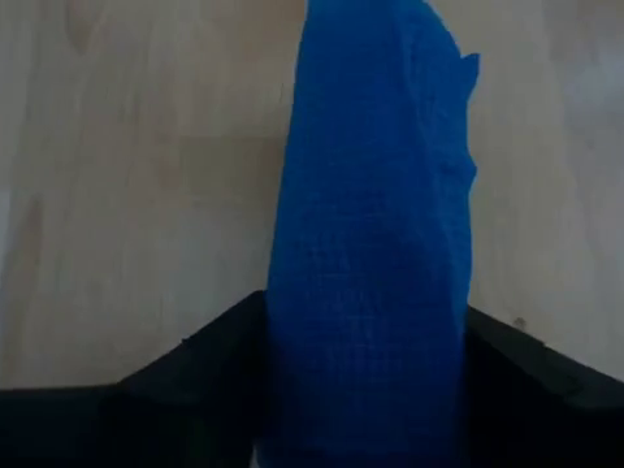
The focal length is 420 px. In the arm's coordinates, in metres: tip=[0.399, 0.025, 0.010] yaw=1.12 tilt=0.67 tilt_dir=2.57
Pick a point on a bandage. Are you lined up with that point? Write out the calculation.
Bandage: at (369, 195)
Going straight down, the gripper lands at: (348, 307)
Offset right in the image ≈ -0.001 m
Offset up in the image ≈ 0.016 m
Image right, in the arm's axes = (cos(yaw), sin(yaw)) = (cos(1.12), sin(1.12)) = (0.436, 0.900)
Image up, in the arm's axes = (-sin(yaw), cos(yaw)) = (-0.900, 0.436)
Move = offset right × image right + offset up × image up = -0.001 × (0.436, 0.900) + 0.016 × (-0.900, 0.436) = (-0.015, 0.006) m
Target = tip + move = (0.399, 0.025) + (-0.015, 0.006) = (0.384, 0.031) m
Distance to move = √((-0.015)² + 0.006²) = 0.016 m
Lined up (within 0.02 m)? 0.016 < 0.02, so yes
